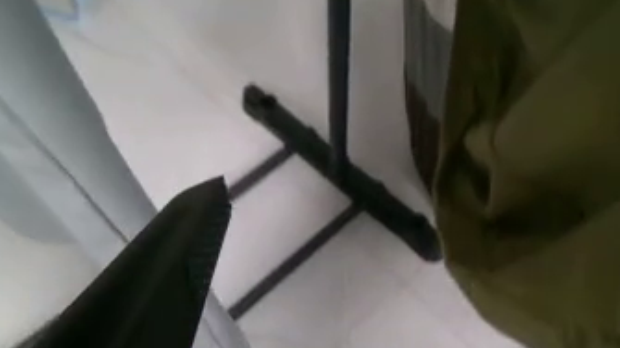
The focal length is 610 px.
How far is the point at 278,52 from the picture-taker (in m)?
1.086

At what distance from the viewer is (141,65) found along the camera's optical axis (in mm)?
1070

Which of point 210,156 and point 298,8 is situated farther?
point 298,8

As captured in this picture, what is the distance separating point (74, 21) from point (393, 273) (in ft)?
2.329

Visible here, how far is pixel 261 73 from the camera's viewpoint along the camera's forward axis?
106.1 centimetres

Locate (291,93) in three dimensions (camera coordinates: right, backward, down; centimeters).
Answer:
(-2.5, -103.2, -13.3)

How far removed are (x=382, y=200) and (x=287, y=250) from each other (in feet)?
0.500

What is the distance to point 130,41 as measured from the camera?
1.103 m

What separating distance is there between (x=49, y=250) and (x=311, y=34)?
1.829ft

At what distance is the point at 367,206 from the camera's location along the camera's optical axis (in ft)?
2.878

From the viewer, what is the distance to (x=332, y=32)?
2.278 ft

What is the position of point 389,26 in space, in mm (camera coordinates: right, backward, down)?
(150, -1115, -269)

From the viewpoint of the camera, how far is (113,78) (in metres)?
1.054

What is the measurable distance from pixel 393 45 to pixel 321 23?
0.461 feet

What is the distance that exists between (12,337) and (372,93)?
629 mm

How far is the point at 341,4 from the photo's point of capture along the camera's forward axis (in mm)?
665

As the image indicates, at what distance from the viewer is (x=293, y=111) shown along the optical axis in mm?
1007

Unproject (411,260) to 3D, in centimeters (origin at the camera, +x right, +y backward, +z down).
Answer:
(14.8, -85.0, 12.4)

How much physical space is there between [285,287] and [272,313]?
0.133 feet
